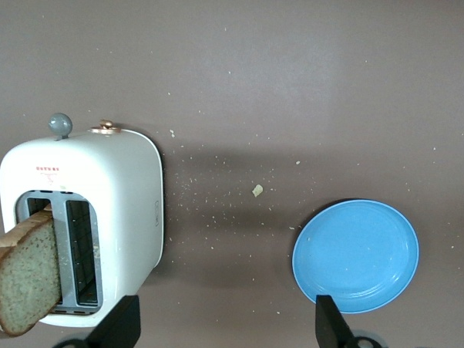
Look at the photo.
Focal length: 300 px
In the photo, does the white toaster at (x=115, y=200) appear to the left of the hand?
yep

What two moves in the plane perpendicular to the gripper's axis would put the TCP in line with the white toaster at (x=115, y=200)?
left by 131 mm / up by 36 mm

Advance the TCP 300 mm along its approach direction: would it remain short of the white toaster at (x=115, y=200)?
nope

